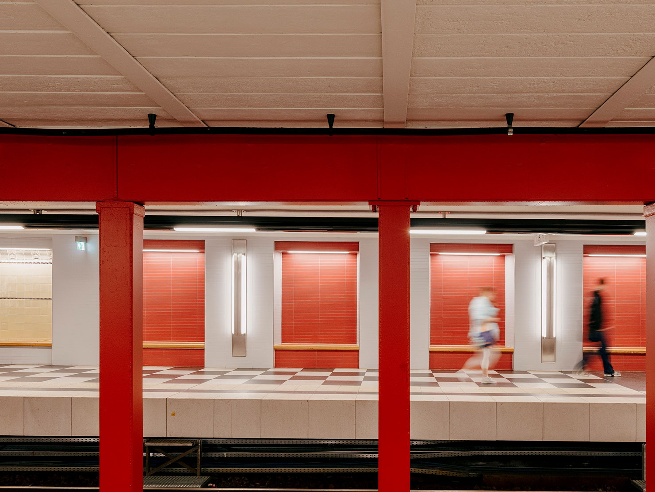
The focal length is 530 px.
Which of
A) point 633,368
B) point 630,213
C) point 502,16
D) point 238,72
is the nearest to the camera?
point 502,16

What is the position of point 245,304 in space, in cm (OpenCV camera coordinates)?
(-188, 144, 1284)

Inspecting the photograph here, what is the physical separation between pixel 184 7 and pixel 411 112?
5.99 ft

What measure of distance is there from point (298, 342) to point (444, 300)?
364cm

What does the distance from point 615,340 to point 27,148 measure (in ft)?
39.7

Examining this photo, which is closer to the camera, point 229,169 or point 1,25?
point 1,25

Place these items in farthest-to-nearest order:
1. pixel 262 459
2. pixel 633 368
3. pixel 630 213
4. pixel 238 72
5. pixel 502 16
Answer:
pixel 633 368 → pixel 630 213 → pixel 262 459 → pixel 238 72 → pixel 502 16

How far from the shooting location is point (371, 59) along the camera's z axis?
319 centimetres

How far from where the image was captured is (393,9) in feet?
8.49

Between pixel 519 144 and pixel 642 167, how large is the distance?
970mm

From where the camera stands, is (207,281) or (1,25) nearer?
(1,25)

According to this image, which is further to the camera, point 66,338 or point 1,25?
point 66,338

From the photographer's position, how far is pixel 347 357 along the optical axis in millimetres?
12621

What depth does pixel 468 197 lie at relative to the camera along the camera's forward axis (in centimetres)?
414

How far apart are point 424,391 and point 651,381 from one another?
524 centimetres

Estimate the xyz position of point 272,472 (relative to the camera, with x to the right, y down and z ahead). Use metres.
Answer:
(-0.75, 3.15, 7.25)

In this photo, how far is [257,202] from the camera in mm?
4433

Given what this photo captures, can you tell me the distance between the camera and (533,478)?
6.95 metres

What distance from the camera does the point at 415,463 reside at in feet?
23.2

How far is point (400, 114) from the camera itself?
13.1 feet

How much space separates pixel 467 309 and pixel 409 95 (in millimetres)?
9370

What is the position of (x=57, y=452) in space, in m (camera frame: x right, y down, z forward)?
(-3.89, 3.04, 8.00)

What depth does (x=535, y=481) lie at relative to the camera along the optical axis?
22.5ft
